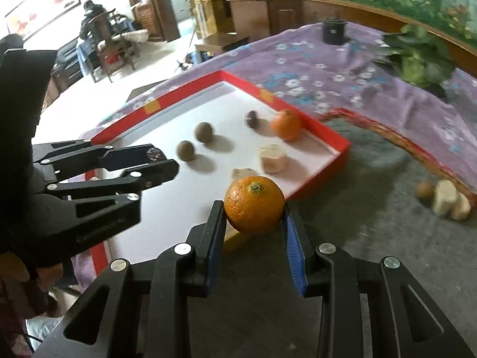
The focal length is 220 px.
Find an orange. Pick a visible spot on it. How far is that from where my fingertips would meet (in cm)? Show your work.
Where the fingertips would meet: at (252, 213), depth: about 12.9 cm
Orange: at (255, 202), depth: about 10.6 cm
Forward = object depth - fingertip depth = 10.6 - 12.9 = -2.3 cm
Right of the fingertips: about 0.1 cm
Down from the fingertips: about -1.2 cm
Total distance = sqrt(forward^2 + right^2 + down^2) = sqrt((-2.3)^2 + 0.1^2 + (-1.2)^2) = 2.6 cm
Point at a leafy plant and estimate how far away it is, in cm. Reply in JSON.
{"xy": [419, 56], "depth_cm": 26.4}
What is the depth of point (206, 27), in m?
1.89
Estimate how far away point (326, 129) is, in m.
0.21
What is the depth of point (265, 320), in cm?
12.7
